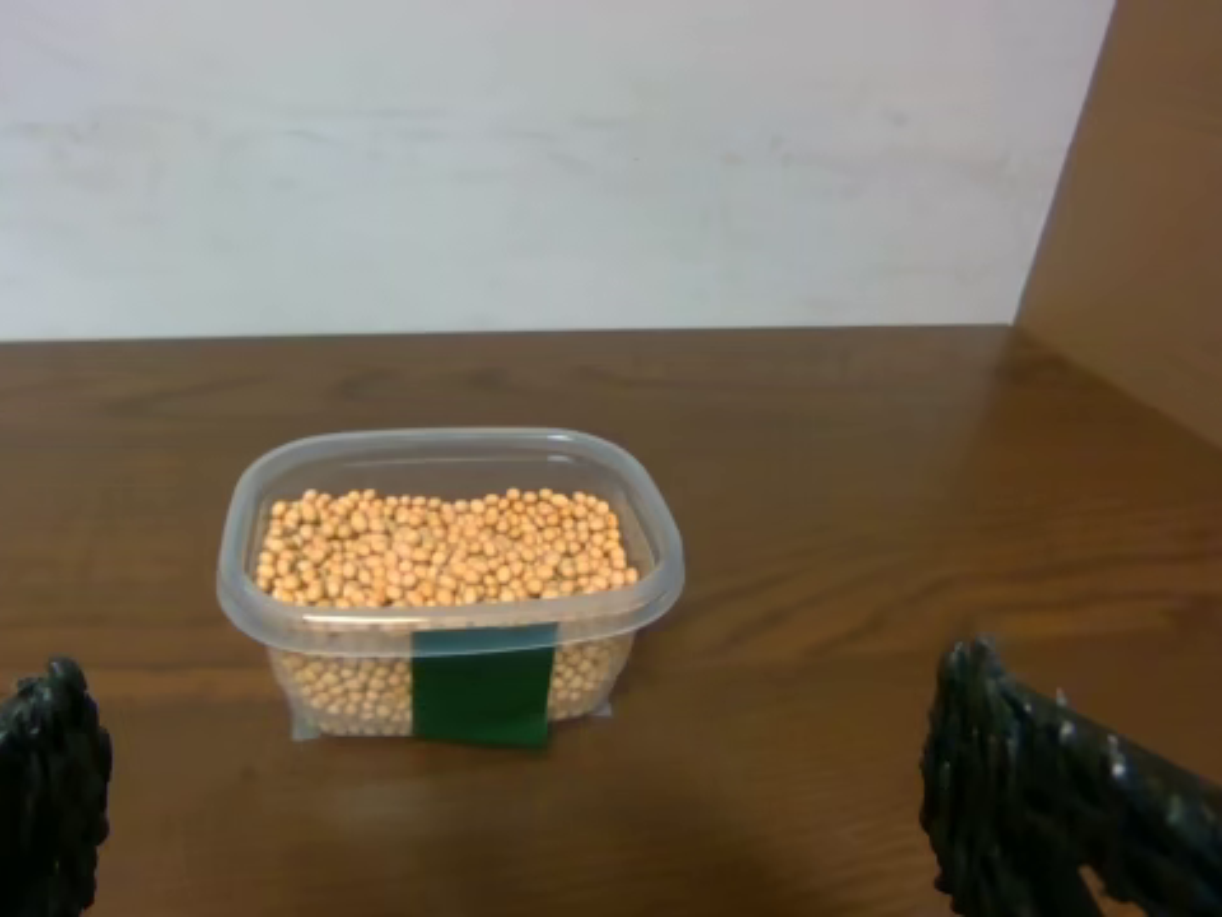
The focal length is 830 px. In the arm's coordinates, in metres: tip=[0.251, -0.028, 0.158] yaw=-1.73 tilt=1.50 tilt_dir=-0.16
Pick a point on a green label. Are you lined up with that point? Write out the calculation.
Green label: at (484, 689)
Spot straight below the gripper: below the image
Offset right in the image ≈ -0.002 m
Offset up in the image ≈ 0.139 m
Image right, in the arm's axes = (cos(yaw), sin(yaw)) = (cos(-1.73), sin(-1.73)) = (-0.159, -0.987)
Image up, in the arm's axes = (-sin(yaw), cos(yaw)) = (0.987, -0.159)
Move = offset right * image right + offset up * image up = -0.002 * (-0.159, -0.987) + 0.139 * (0.987, -0.159) = (0.138, -0.020) m
Goal = tip + move = (0.251, -0.028) + (0.138, -0.020) = (0.389, -0.048) m
Length of the move = sqrt(0.138^2 + (-0.020)^2) = 0.139 m
Lined up (within 0.02 m)? 0.139 >= 0.02, so no
